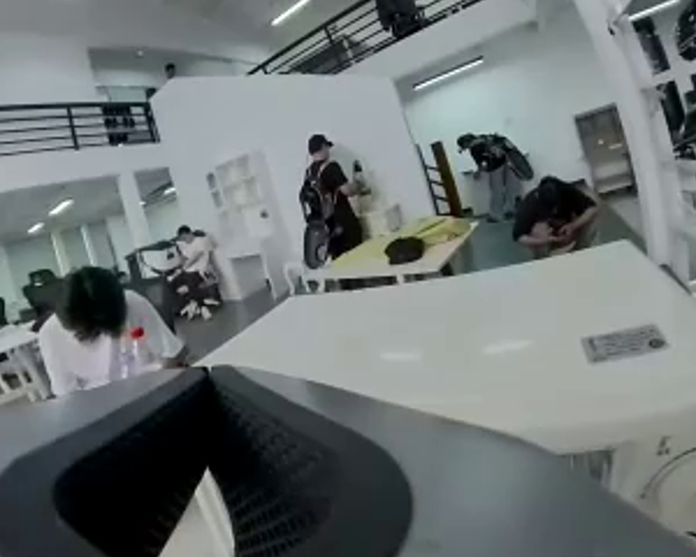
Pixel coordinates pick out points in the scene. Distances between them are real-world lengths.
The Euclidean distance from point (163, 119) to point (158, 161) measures 0.66 m.
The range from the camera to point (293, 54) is 5.08 m.
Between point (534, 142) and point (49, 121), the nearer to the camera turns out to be point (49, 121).
